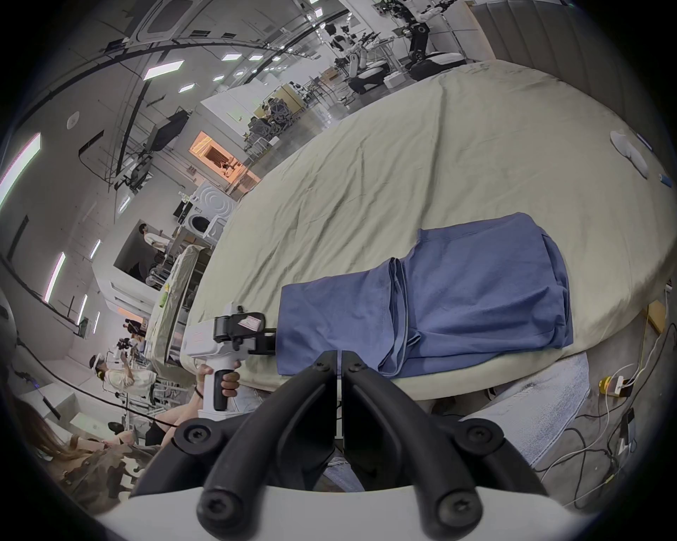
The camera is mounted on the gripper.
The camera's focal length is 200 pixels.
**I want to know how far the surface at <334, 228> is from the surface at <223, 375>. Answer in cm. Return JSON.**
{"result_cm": 37.0}

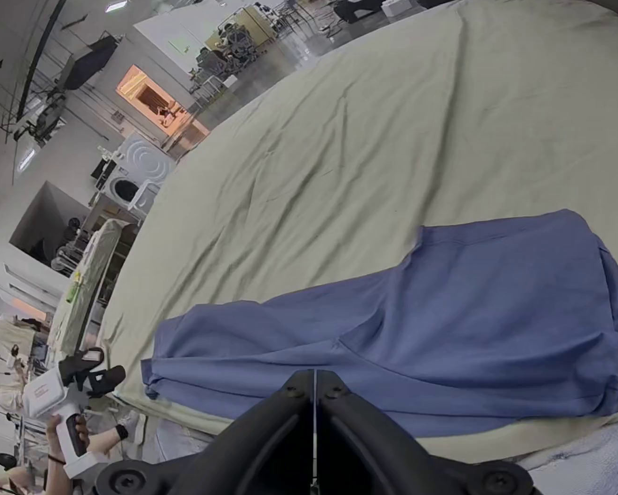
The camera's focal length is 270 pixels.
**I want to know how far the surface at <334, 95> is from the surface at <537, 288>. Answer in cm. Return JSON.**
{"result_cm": 59.3}

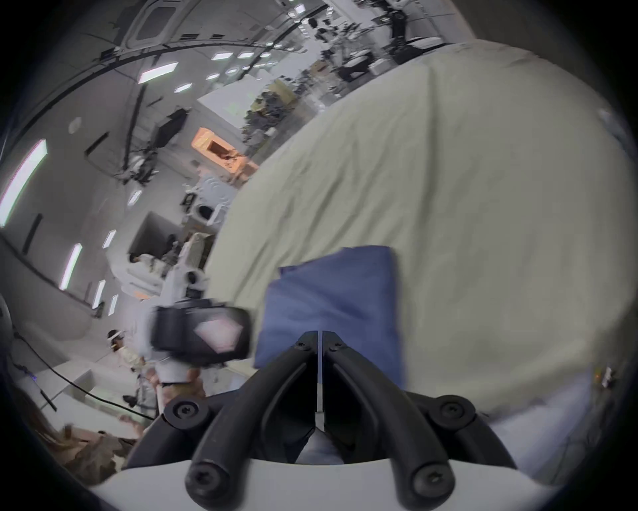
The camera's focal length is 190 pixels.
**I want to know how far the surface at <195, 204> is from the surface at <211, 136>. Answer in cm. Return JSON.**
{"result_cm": 554.5}

